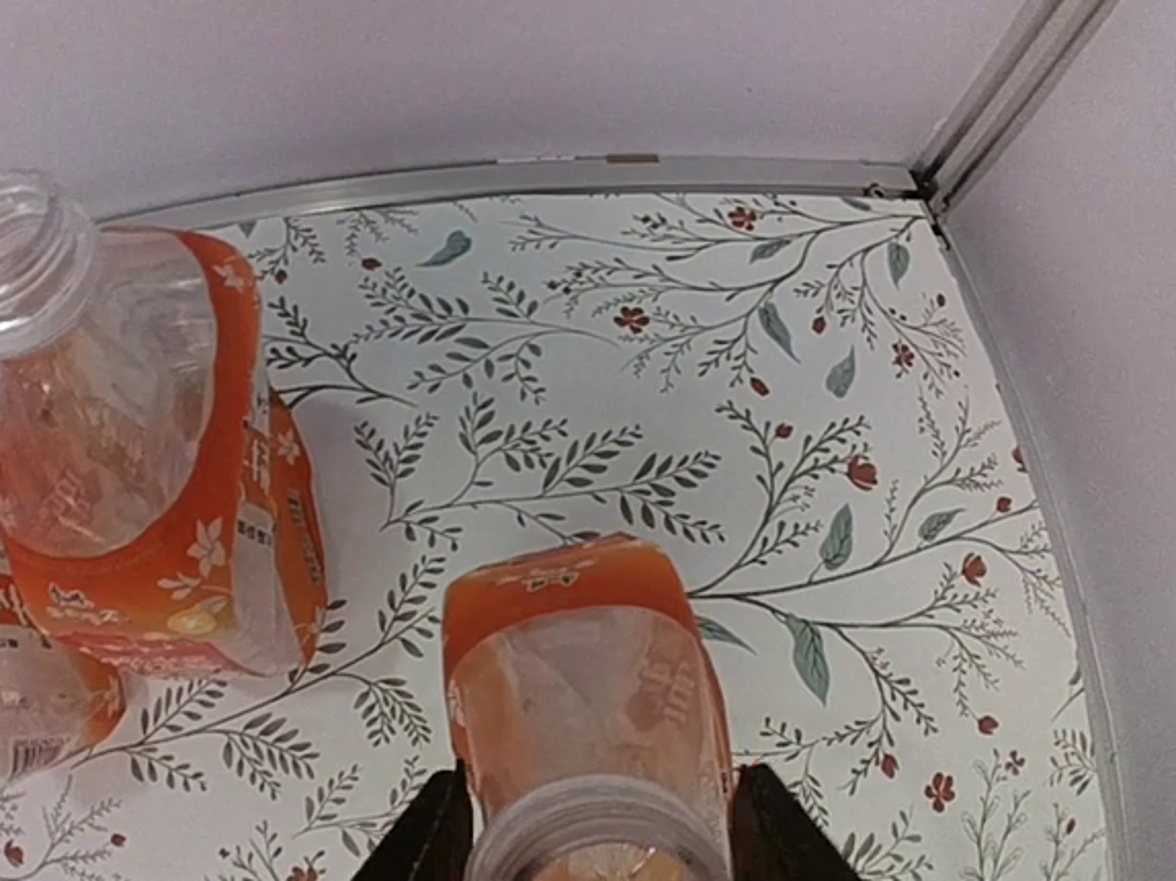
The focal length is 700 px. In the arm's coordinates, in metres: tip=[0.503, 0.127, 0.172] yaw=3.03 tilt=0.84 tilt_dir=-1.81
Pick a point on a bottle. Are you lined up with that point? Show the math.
Bottle: pixel (591, 732)
Where the gripper would land if it went straight down: (600, 798)
Gap right in the picture ≈ -0.001 m
Gap up in the picture ≈ 0.010 m
Picture right, in the arm's axes = (cos(yaw), sin(yaw)) = (cos(3.03), sin(3.03)) = (-0.994, 0.111)
Picture up, in the arm's axes = (-sin(yaw), cos(yaw)) = (-0.111, -0.994)
Move = gap right * picture right + gap up * picture up = -0.001 * (-0.994, 0.111) + 0.010 * (-0.111, -0.994) = (0.000, -0.010) m
Goal = tip + move = (0.503, 0.127) + (0.000, -0.010) = (0.503, 0.117) m
Length of the move = sqrt(0.000^2 + (-0.010)^2) = 0.010 m
Lined up (within 0.02 m)? 0.010 < 0.02, so yes
